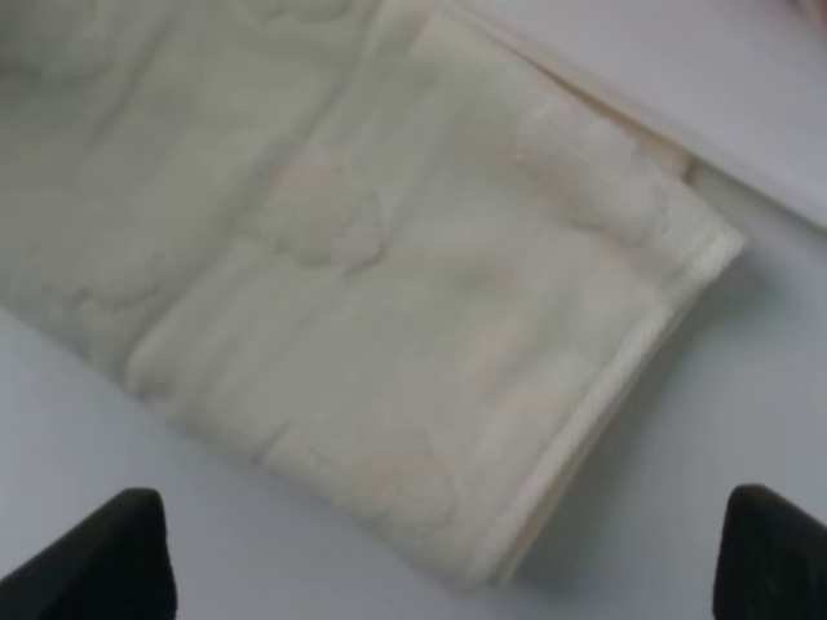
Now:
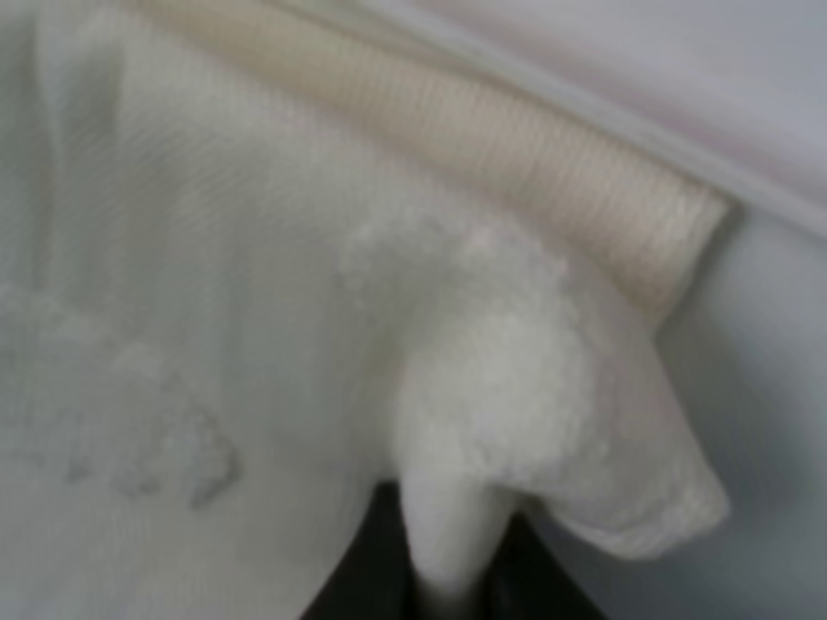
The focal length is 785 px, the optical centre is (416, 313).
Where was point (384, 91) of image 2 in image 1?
[486, 69]
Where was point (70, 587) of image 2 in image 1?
[261, 344]
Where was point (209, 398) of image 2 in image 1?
[368, 228]
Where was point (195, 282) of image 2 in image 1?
[375, 157]
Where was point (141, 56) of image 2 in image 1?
[369, 38]
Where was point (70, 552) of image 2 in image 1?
[265, 321]
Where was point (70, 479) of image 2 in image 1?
[273, 275]
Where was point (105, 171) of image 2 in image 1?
[337, 94]
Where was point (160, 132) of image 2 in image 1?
[375, 74]
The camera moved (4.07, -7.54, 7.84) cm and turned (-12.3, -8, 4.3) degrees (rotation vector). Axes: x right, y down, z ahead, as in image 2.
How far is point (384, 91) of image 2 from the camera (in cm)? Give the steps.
Match in image 1: (486, 69)
Lens distortion: small
Without the rotation = (486, 69) rotated by (12.3, 8, -4.3) degrees = (584, -150)
Shift in y = -150 - 91 = -241 px
Pixels from centre = -150 - 313 = -463 px
Depth = (focal length * move down - pixels from centre * move ahead) / shift = (785 * (-7.54) - (-463) * 7.84) / (-241) = (-5918.9 - (-3629.92)) / (-241) = -2288.98 / (-241) = 9.5 cm
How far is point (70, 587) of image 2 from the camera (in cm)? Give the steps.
Match in image 1: (261, 344)
Lens distortion: small
Without the rotation = (261, 344) rotated by (12.3, 8, -4.3) degrees = (368, 182)
Shift in y = 182 - 587 = -405 px
Pixels from centre = 182 - 313 = -131 px
Depth = (focal length * move down - pixels from centre * move ahead) / shift = (785 * (-7.54) - (-131) * 7.84) / (-405) = (-5918.9 - (-1027.04)) / (-405) = -4891.86 / (-405) = 12.1 cm
